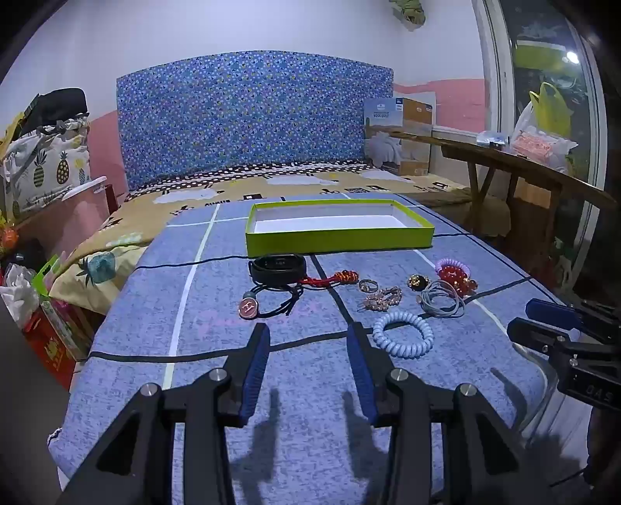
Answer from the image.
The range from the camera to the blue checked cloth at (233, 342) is 18.5cm.
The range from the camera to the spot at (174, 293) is 23.8cm.
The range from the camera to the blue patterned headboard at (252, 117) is 126.4cm.
